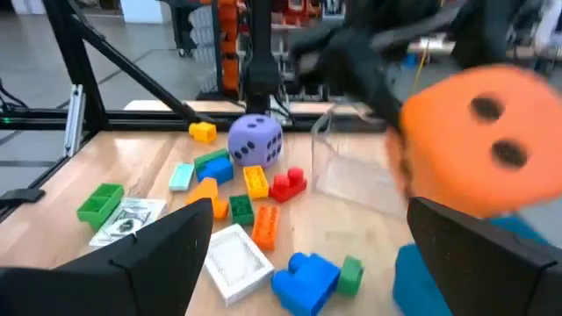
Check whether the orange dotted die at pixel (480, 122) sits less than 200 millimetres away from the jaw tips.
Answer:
yes
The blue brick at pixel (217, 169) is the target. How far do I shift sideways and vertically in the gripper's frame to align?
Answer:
123 millimetres to the left, then 132 millimetres down
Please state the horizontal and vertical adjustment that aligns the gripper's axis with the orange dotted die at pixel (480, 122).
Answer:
97 millimetres to the right, then 20 millimetres up
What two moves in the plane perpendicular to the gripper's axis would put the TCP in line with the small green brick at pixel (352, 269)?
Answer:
69 millimetres to the right, then 178 millimetres down
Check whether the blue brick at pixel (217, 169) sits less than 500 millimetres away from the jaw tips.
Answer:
yes
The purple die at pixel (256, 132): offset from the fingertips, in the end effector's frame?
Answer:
57 millimetres to the left, then 78 millimetres down, then 393 millimetres forward
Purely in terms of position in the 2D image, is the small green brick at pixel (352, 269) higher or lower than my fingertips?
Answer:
lower
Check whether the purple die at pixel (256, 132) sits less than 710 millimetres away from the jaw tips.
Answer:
yes
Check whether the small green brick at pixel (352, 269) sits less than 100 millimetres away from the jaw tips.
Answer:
no
